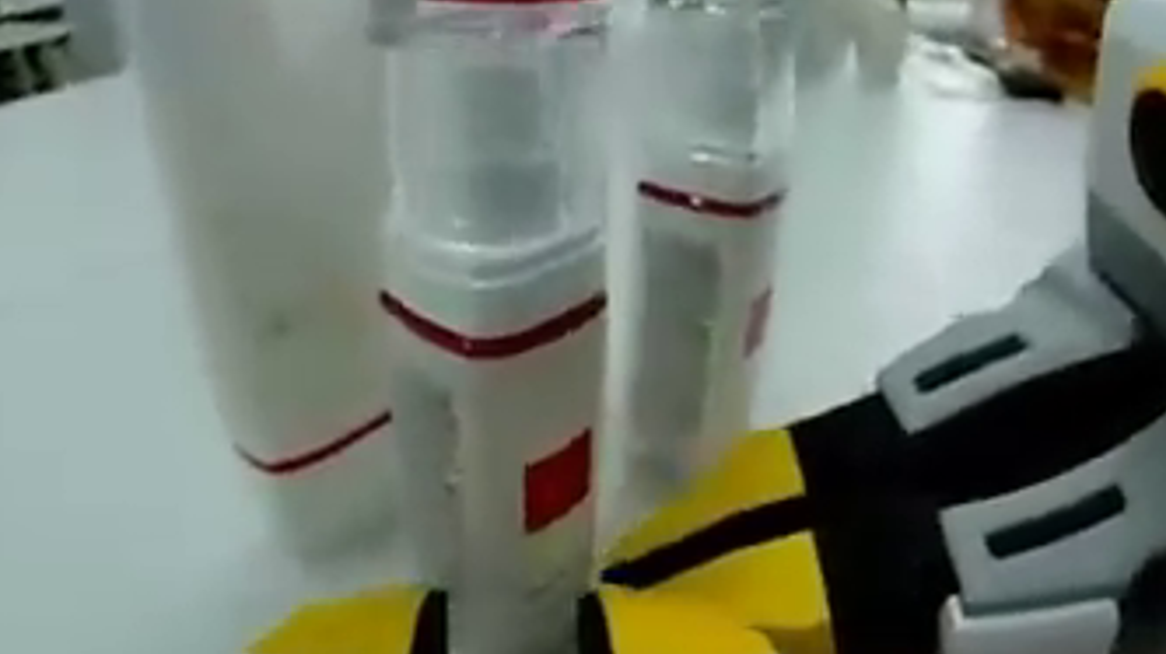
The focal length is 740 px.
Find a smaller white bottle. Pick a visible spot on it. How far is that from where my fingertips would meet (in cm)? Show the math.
Where the fingertips would meet: pixel (480, 536), depth ≈ 12.4 cm
Smaller white bottle: pixel (712, 117), depth ≈ 14.6 cm
Ahead = object depth - fingertip depth = 14.6 - 12.4 = 2.2 cm
Right of the fingertips ≈ 4.7 cm
Down from the fingertips ≈ -7.8 cm
Distance = sqrt(ahead^2 + right^2 + down^2) = sqrt(2.2^2 + 4.7^2 + (-7.8)^2) = 9.4 cm
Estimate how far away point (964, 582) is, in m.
0.09
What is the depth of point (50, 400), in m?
0.22
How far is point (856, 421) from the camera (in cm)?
13.3
